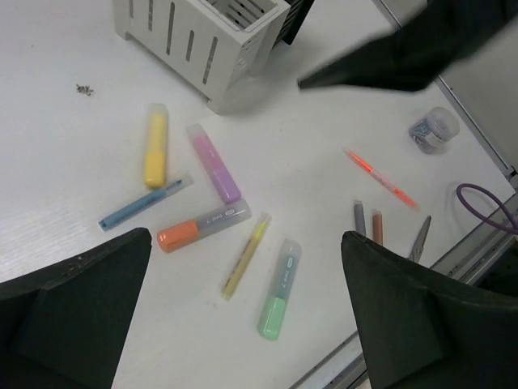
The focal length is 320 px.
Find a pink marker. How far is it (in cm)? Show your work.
Position in the image: (218, 173)
Opposite edges: (191, 126), (234, 201)
Size in pixels = √((234 - 191)² + (201 - 126)²) = 86 px
Actual size ≈ 11.7 cm
Distance = focal length · actual size / size in pixels = 320 · 11.7 / 86 = 43.5 cm
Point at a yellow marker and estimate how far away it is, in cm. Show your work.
Position in the image: (260, 228)
Opposite edges: (224, 298), (267, 214)
Size in pixels = √((267 - 224)² + (298 - 214)²) = 94 px
Actual size ≈ 12.0 cm
Distance = focal length · actual size / size in pixels = 320 · 12.0 / 94 = 40.9 cm
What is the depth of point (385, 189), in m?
0.50
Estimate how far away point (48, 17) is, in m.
0.42
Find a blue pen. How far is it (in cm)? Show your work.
Position in the image: (121, 215)
Opposite edges: (100, 226), (191, 177)
Size in pixels = √((191 - 100)² + (226 - 177)²) = 103 px
Actual size ≈ 12.0 cm
Distance = focal length · actual size / size in pixels = 320 · 12.0 / 103 = 37.3 cm
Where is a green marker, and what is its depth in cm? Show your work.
Position in the image: (273, 309)
Opposite edges: (266, 337), (293, 241)
Size in pixels = √((293 - 266)² + (337 - 241)²) = 100 px
Actual size ≈ 12.0 cm
Distance = focal length · actual size / size in pixels = 320 · 12.0 / 100 = 38.4 cm
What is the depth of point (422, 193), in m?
0.52
